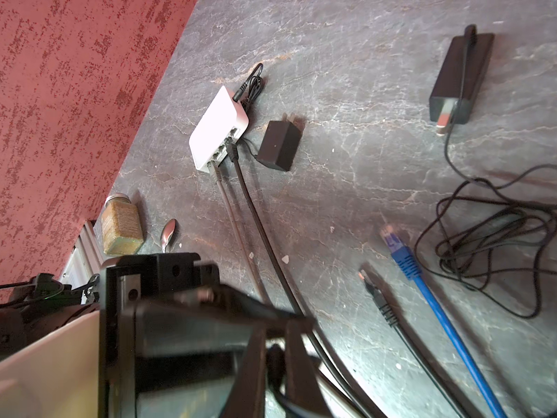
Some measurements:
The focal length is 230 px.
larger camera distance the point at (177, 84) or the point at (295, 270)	the point at (177, 84)
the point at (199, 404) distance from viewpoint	101 millimeters
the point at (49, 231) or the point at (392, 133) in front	the point at (392, 133)
